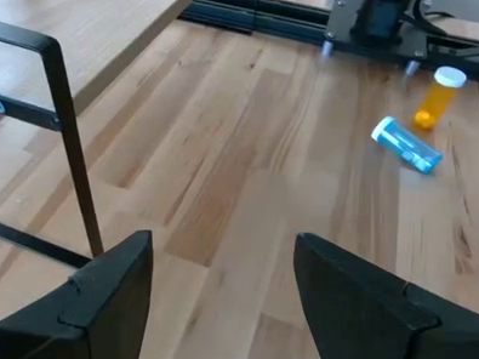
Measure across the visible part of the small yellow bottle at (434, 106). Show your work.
Real size: about 6.3 cm
Edges: (424, 128), (454, 68)
Apparent size = sqrt((454 - 424)^2 + (128 - 68)^2) = 67 px
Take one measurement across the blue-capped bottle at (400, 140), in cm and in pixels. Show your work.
Real size: about 6.2 cm
Edges: (379, 124), (433, 166)
Apparent size = sqrt((433 - 379)^2 + (166 - 124)^2) = 68 px
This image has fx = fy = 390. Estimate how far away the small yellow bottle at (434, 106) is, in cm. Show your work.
Depth = focal length * real size / apparent size = 390 * 6.3 / 67 = 36.7 cm
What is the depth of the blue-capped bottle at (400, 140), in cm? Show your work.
Depth = focal length * real size / apparent size = 390 * 6.2 / 68 = 35.6 cm
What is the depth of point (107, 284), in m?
0.07
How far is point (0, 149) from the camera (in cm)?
36.4
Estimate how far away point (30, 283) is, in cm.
27.6
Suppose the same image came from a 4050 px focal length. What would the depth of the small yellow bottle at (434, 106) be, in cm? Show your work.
Depth = focal length * real size / apparent size = 4050 * 6.3 / 67 = 380.8 cm
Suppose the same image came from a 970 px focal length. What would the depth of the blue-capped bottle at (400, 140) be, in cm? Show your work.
Depth = focal length * real size / apparent size = 970 * 6.2 / 68 = 88.4 cm
